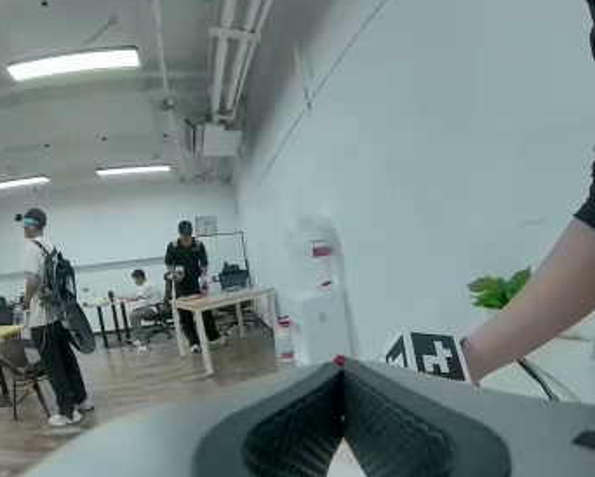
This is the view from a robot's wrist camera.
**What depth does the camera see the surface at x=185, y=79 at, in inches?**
I'd say 117.9 inches.

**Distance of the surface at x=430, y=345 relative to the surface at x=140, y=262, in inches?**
That's roughly 216.3 inches.

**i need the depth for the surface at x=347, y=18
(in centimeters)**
I'd say 120.6 centimeters.

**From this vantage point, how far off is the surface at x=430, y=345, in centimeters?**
That's 23.0 centimeters.

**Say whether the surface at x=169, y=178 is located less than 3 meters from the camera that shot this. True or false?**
false

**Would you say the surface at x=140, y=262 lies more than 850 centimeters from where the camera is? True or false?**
false

